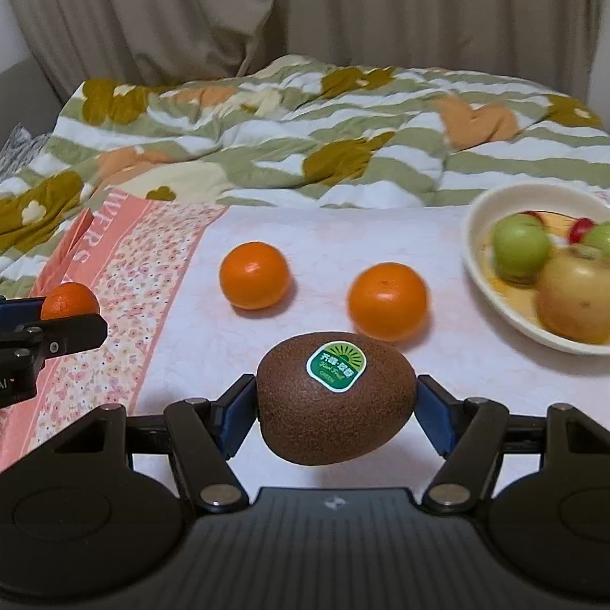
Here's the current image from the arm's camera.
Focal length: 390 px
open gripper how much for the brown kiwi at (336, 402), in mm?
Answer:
53
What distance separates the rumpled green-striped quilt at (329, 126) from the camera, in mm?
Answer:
878
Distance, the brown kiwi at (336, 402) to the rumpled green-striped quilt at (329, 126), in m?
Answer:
0.872
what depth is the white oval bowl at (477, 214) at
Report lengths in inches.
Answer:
12.9
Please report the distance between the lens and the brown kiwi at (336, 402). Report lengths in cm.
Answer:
11.6
